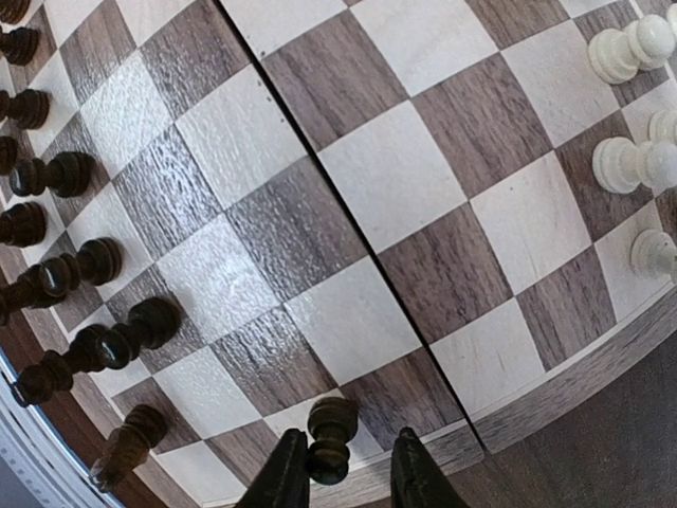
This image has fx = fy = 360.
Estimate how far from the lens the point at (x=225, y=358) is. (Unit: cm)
About 10.5 centimeters.
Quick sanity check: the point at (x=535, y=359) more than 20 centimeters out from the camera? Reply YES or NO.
NO.
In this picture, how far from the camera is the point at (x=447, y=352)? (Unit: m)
About 0.098 meters.
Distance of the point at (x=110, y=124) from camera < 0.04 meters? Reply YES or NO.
NO.
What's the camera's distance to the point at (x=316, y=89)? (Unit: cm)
About 8.7 centimeters.
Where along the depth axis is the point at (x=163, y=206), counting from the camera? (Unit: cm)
About 9.7 centimeters.
